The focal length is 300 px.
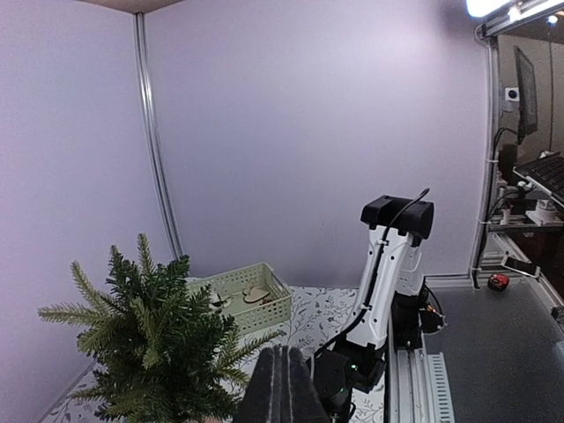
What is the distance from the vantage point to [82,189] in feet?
2.178

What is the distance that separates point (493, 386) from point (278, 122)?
33.78 inches

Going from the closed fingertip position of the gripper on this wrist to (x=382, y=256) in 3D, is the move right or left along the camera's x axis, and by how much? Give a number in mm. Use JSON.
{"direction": "right", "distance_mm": 147}

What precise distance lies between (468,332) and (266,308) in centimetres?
52.8

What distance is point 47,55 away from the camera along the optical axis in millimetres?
506

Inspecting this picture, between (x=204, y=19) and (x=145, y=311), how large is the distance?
0.834m

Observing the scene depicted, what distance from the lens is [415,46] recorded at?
0.657m

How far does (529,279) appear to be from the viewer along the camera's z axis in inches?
28.71

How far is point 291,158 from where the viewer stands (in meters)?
0.856

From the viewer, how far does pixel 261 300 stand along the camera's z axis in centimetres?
86.6

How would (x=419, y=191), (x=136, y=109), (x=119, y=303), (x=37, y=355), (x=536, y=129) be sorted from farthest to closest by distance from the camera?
(x=136, y=109) → (x=419, y=191) → (x=536, y=129) → (x=37, y=355) → (x=119, y=303)

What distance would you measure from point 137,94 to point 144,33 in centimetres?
21.6

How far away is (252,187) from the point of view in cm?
91.9

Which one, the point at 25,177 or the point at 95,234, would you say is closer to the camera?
the point at 25,177

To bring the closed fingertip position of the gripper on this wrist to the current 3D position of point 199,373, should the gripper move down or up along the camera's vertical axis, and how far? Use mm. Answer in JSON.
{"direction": "down", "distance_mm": 166}

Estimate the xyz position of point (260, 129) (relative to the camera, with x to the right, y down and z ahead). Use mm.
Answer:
(-55, -224, 850)

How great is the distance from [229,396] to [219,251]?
28.50 inches

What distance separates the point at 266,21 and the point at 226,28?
4.80 inches

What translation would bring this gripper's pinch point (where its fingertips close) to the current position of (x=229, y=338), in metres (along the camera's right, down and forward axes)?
(-0.070, 0.132, 0.296)

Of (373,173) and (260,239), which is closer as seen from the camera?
(373,173)

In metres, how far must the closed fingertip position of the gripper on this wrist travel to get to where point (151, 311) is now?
0.259

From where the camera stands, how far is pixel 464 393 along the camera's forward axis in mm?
455

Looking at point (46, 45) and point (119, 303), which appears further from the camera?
point (46, 45)

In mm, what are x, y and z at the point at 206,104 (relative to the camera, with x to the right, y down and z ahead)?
(-221, -314, 863)

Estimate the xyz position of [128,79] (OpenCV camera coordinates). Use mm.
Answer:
(-474, -401, 805)

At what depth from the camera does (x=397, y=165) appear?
78.2cm

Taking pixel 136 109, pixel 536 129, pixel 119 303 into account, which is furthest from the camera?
pixel 136 109
